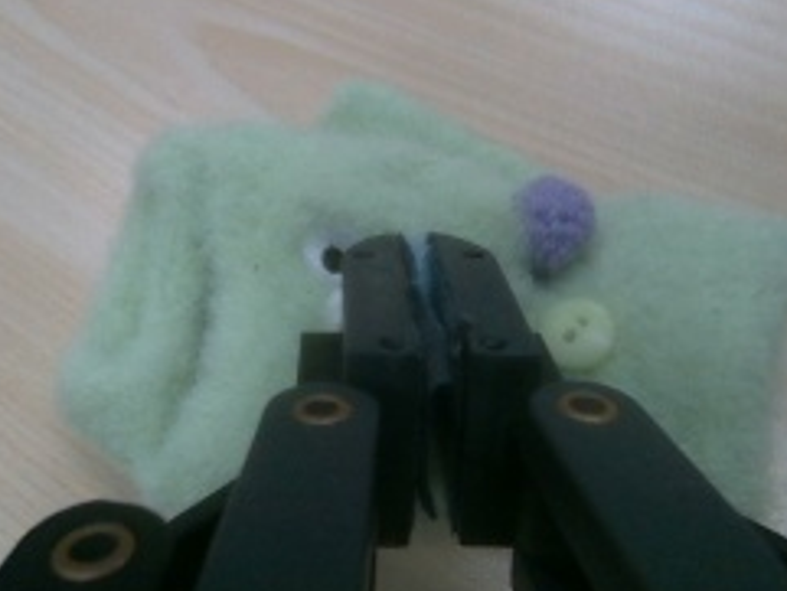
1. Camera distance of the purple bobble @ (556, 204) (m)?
It's 0.108 metres away.
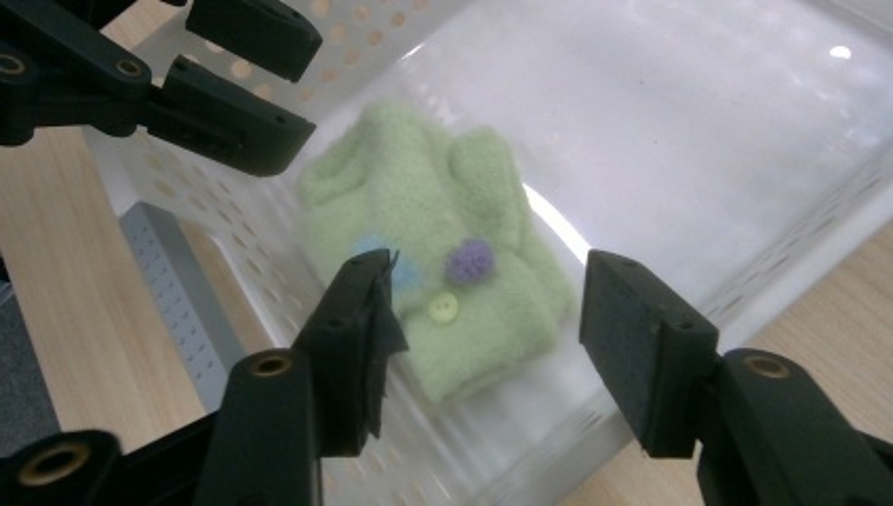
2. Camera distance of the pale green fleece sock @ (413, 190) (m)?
It's 0.153 metres away.
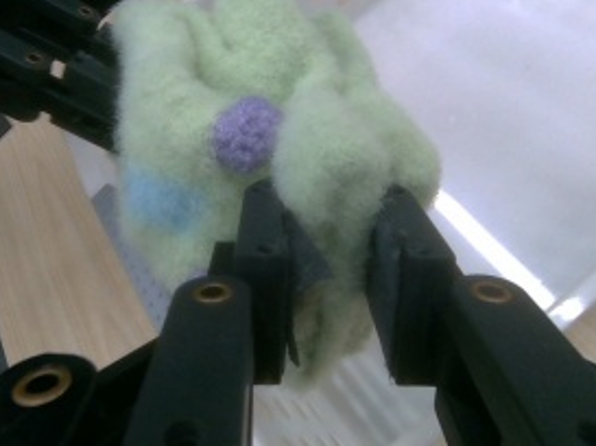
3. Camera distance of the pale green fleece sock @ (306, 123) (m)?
It's 0.087 metres away.
